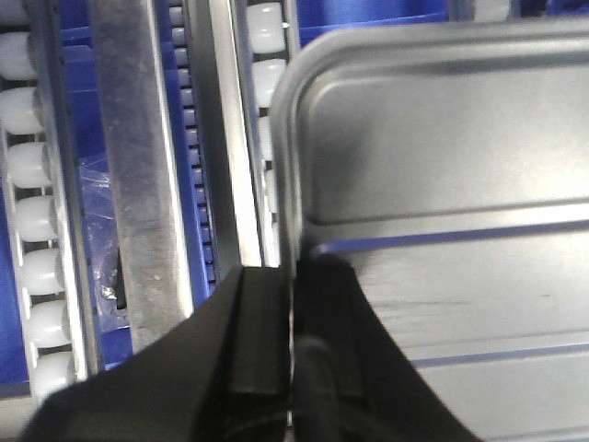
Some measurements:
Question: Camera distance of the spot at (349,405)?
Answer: Somewhere near 6.6 centimetres.

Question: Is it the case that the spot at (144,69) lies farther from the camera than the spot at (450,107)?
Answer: Yep.

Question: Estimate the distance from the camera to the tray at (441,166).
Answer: Depth: 10.8 centimetres.

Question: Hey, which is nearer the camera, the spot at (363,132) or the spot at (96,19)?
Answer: Closer: the spot at (363,132)

